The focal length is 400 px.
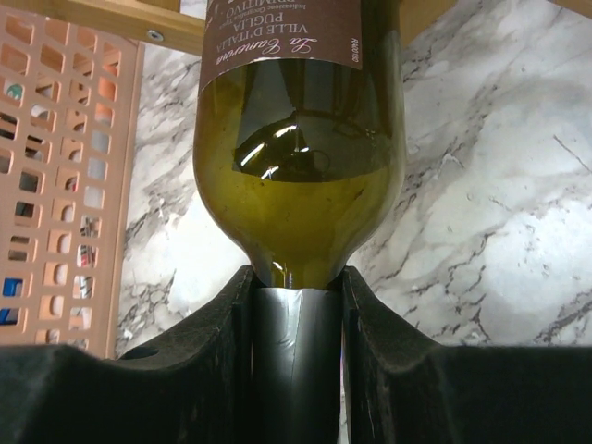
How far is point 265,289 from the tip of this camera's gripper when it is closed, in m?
0.032

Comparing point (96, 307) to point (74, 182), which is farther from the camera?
point (74, 182)

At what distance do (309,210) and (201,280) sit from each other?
6.56 inches

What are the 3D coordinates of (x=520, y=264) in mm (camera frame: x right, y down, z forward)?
(104, 19, 179)

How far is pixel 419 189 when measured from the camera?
0.207m

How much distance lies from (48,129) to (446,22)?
0.814 feet

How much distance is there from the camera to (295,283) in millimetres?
120

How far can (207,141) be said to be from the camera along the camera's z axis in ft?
0.409

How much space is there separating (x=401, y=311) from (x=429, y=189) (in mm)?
64

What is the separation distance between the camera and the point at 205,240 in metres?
0.267

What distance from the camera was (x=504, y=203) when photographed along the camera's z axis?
0.613 ft

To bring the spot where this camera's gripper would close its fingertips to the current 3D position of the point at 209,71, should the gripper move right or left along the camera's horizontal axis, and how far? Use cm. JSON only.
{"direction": "left", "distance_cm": 2.9}

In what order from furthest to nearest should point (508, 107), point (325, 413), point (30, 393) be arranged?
1. point (508, 107)
2. point (325, 413)
3. point (30, 393)

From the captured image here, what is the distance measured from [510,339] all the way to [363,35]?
144 millimetres

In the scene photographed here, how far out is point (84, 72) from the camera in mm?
289

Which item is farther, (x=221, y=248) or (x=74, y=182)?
(x=74, y=182)

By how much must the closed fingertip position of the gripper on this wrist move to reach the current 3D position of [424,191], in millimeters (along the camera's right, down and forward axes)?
(64, -35, 57)

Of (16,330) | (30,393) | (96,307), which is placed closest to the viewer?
(30,393)

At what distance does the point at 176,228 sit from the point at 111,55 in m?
0.151

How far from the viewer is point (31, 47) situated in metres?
0.253

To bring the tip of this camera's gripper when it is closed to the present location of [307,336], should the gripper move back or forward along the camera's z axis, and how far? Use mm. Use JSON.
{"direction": "back", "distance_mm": 36}

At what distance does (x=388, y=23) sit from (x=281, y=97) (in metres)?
0.050

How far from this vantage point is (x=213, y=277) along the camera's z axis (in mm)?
259

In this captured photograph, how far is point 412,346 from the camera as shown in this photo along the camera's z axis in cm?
7.6

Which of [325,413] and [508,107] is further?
[508,107]

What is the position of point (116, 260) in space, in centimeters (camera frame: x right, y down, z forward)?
(-12.9, 2.8, 29.5)

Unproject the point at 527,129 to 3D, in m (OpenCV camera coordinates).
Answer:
(0.112, -0.045, 0.188)
